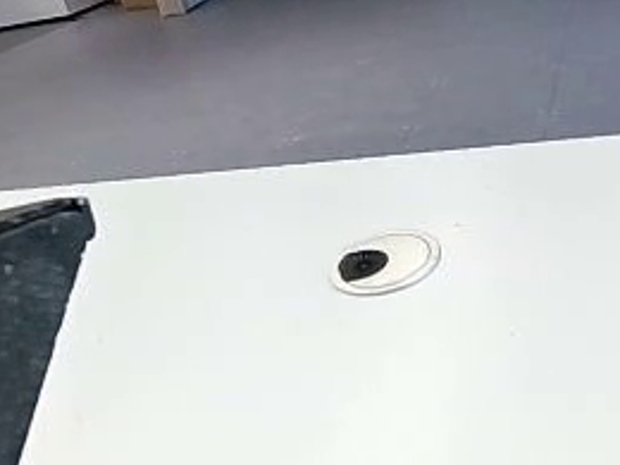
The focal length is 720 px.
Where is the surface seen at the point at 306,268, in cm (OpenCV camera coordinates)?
(-0.1, 1.9, 39.2)

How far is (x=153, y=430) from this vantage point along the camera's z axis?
31.5cm

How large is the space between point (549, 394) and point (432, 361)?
2.04 inches

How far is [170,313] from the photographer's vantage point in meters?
0.391

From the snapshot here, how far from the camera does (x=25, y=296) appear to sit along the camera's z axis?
8.6cm

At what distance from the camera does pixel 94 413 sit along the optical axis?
1.103 ft

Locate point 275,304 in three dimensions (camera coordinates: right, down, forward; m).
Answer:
(-0.016, 0.035, 0.370)

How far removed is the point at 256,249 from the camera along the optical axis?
1.396 ft

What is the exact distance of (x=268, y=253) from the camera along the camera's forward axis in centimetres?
41.6

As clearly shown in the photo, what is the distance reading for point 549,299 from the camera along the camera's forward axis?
0.311m

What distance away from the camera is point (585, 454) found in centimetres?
23.8

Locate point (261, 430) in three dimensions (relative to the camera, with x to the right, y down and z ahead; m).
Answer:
(-0.018, 0.077, 0.296)

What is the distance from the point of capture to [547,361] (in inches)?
11.03

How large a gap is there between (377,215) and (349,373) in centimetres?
13.3
